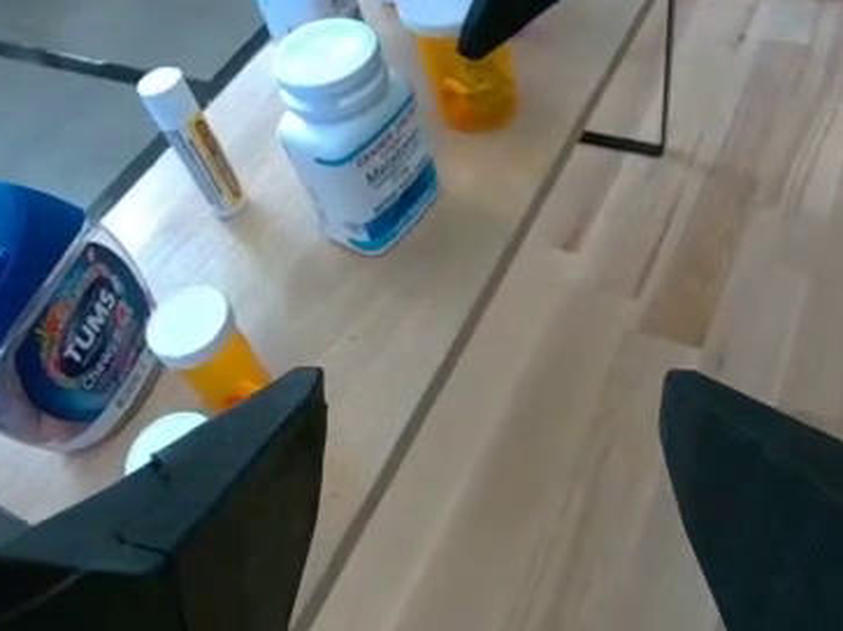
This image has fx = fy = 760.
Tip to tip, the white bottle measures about 9.1 centimeters.
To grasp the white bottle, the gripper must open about 5.4 centimeters.
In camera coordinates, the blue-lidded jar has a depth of 23.4 centimeters.
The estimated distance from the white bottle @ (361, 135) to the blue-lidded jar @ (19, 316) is 12.9 centimeters.
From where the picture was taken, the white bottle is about 27.8 centimeters away.
